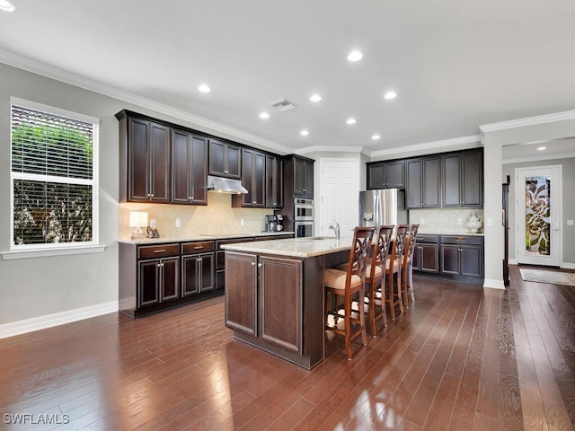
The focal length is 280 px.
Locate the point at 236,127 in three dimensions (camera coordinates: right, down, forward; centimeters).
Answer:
(-94, -163, 529)

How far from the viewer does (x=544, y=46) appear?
107 inches

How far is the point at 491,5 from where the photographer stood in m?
2.20

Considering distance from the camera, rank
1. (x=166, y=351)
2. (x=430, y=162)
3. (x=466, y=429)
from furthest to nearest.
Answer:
(x=430, y=162), (x=166, y=351), (x=466, y=429)

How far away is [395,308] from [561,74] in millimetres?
3358

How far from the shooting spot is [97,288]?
3.57 meters

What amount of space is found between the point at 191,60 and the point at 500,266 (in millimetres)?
5602

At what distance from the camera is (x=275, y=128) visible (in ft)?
17.6

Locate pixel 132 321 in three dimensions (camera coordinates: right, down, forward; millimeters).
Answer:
(-1847, 1258, 3393)

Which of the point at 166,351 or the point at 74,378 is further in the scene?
the point at 166,351

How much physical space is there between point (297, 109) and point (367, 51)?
5.44ft

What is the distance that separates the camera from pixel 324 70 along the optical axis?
3.18m

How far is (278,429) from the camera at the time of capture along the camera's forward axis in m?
1.63

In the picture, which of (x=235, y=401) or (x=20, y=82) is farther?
(x=20, y=82)

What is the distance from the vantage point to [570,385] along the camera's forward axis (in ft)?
6.75

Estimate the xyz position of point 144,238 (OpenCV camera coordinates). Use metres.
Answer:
(-1.92, 0.31, 3.81)

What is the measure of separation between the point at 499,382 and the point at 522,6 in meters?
2.87

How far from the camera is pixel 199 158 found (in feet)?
14.7

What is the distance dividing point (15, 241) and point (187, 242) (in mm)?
1755

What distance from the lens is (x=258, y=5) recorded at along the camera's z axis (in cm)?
222

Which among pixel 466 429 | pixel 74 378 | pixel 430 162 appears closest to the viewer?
pixel 466 429

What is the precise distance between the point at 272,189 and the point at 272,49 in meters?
3.27

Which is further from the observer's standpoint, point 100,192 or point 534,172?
point 534,172
